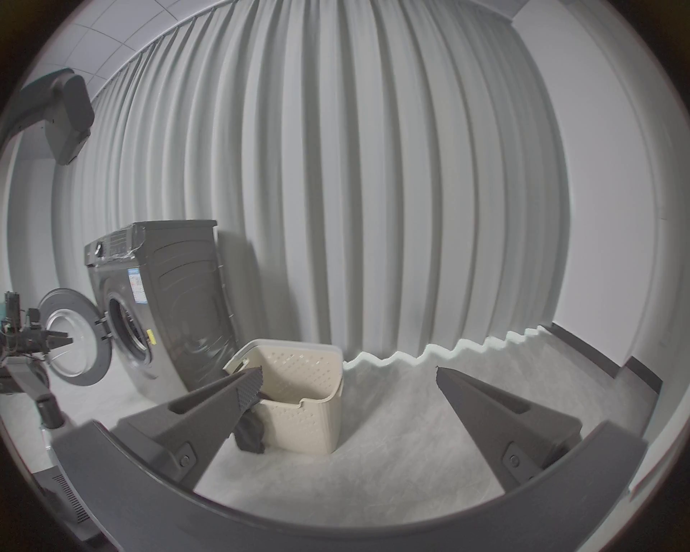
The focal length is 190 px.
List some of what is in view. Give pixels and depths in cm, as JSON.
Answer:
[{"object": "basket", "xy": [302, 391], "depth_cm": 73.5}]

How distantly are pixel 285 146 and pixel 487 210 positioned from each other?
1044 millimetres

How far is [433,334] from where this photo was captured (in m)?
1.019

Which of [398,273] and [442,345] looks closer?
[398,273]

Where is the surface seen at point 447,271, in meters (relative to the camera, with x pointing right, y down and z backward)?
(0.531, -0.020, -0.901)

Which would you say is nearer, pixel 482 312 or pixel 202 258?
pixel 202 258

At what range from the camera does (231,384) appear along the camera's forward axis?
70 mm

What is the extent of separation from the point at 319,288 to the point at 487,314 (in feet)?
3.315

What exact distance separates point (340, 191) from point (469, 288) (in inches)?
33.10

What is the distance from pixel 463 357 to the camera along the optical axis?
39.12 inches

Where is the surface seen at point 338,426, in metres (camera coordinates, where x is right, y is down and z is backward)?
(-0.027, 0.558, -0.574)

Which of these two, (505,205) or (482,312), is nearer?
(505,205)

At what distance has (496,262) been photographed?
0.847 metres

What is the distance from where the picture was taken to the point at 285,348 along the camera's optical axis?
2.241 ft

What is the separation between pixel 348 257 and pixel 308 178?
1.376 feet

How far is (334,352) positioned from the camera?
0.646m

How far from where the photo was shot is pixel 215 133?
27.59 inches

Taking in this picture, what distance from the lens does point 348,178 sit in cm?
78.6
